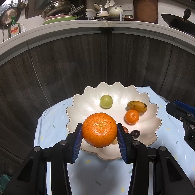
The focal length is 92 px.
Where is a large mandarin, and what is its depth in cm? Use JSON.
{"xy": [99, 129], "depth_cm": 9.6}
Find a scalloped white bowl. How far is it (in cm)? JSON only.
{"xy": [149, 105], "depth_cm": 28.0}
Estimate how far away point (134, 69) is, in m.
0.475
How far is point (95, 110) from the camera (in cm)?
33.2
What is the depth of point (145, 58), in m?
0.390
